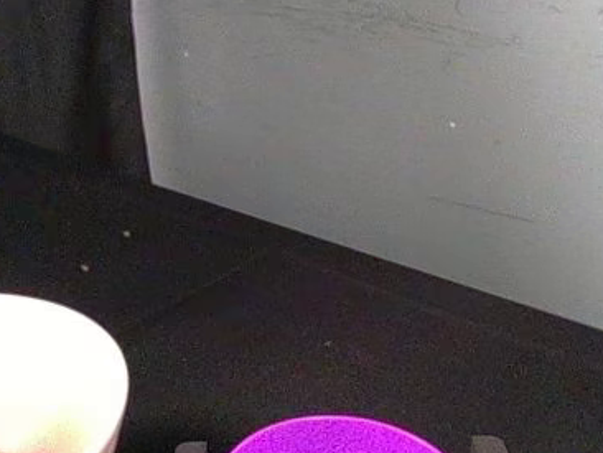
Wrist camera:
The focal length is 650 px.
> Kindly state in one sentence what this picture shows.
The picture shows a white bowl-like object and a bright purple rounded object on or above a black surface, in front of a grey panel.
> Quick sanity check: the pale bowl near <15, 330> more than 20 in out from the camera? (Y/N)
N.
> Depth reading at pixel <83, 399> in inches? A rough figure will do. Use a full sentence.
The range from the camera to pixel <83, 399> is 9 in.
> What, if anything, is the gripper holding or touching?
Unclear; a purple rounded object appears between the grey tips.
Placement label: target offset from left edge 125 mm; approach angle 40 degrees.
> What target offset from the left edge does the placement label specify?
125 mm
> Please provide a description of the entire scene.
A black surface extends across the scene, with a large grey panel standing behind it and dark material at the upper left. A white, rounded, bowl-like object is partly visible at the lower left. At the bottom edge, the curved top of a bright purple object appears between two small grey tips.
